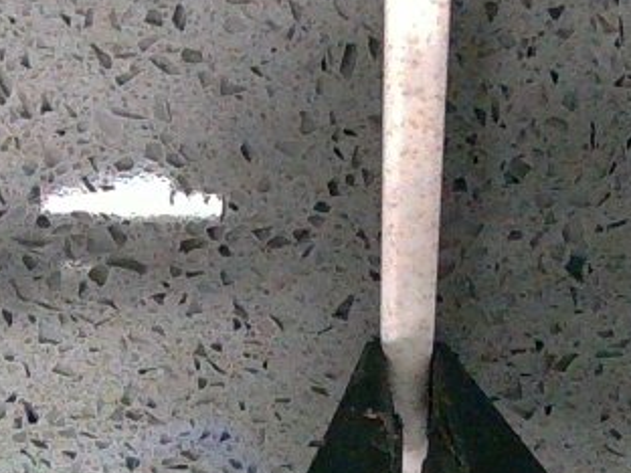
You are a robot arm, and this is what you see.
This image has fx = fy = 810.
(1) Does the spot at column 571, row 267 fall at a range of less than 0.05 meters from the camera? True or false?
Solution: False
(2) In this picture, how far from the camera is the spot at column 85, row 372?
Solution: 0.108 meters
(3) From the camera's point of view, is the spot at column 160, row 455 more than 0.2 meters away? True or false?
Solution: False
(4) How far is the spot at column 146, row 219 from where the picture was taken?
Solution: 0.100 meters
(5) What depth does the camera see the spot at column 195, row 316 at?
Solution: 0.104 meters
